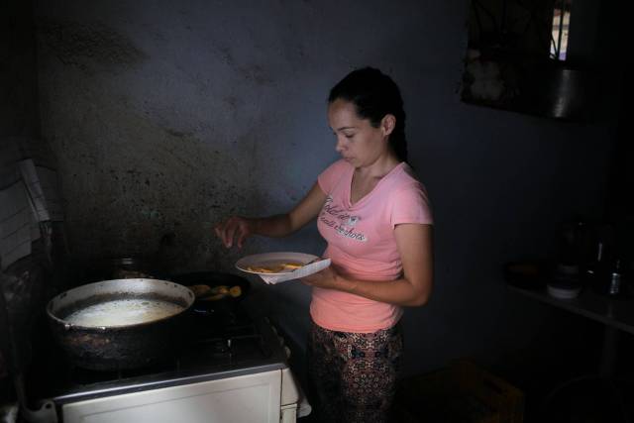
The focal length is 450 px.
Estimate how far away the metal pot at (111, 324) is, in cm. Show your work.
Endpoints: (46, 312), (194, 301)
Physical size ≈ 36.2 cm
Size in the image = √((194 − 46)² + (312 − 301)²) = 148 px
Distance from the camera = focal length × physical size ÷ size in the image = 450 × 36.2 ÷ 148 = 110.1 cm
